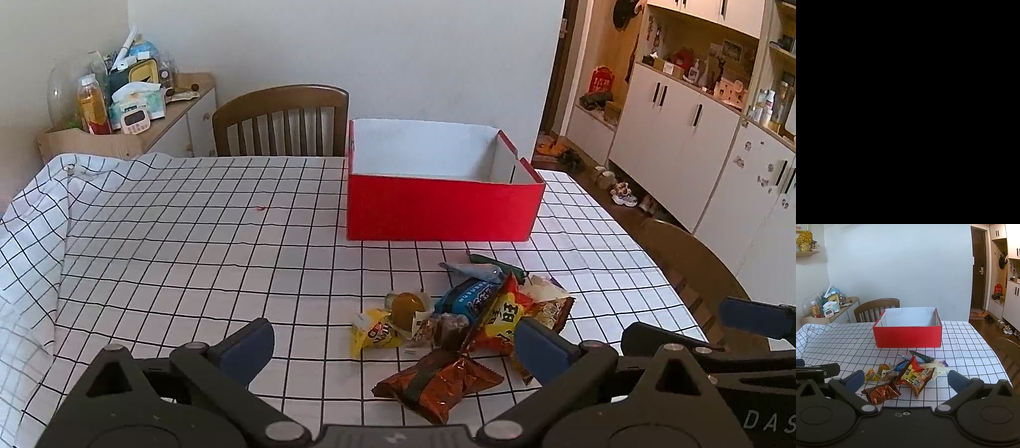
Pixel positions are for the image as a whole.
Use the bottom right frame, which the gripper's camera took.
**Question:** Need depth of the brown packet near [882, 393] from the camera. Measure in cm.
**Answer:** 31.3 cm

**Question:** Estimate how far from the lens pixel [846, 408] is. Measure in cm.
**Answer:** 5.1 cm

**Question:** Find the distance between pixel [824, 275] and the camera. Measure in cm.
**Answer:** 111.4 cm

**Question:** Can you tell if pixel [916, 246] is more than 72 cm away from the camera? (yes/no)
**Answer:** yes

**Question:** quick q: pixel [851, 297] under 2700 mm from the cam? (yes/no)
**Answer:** yes

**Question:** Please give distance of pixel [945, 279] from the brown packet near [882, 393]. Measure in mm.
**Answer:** 1264 mm

